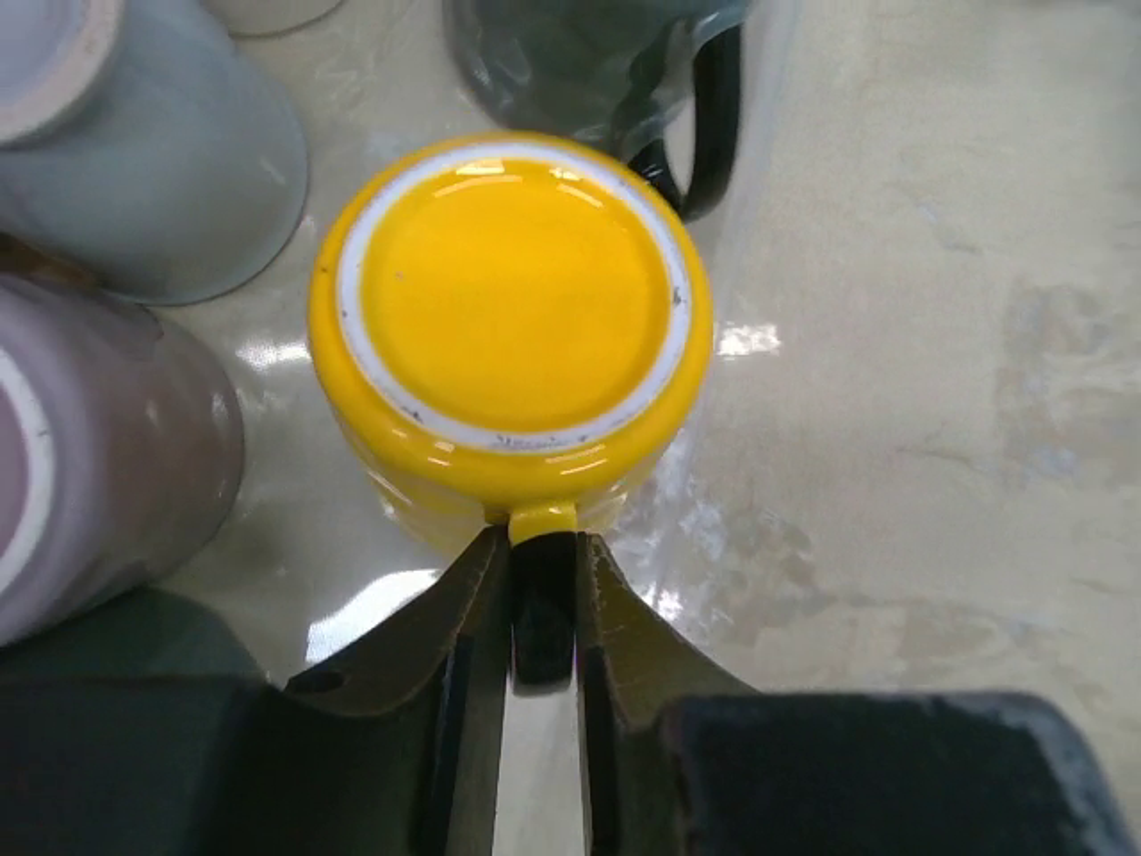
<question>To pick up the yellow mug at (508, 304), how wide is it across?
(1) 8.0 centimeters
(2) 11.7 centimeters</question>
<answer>(1) 8.0 centimeters</answer>
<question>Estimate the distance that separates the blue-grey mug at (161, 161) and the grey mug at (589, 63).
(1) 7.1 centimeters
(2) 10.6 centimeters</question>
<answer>(2) 10.6 centimeters</answer>
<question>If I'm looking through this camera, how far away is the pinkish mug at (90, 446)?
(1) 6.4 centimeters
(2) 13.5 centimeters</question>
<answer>(2) 13.5 centimeters</answer>
